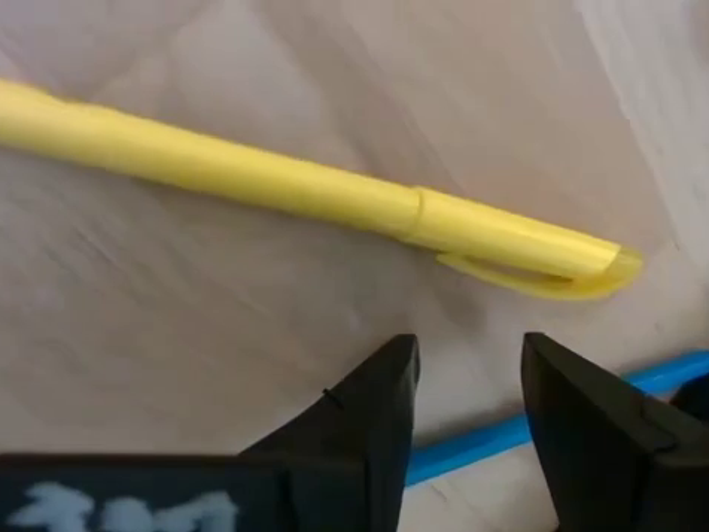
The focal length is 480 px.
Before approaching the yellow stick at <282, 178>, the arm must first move 3cm left and 4cm up.
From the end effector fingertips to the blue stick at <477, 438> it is 3cm.
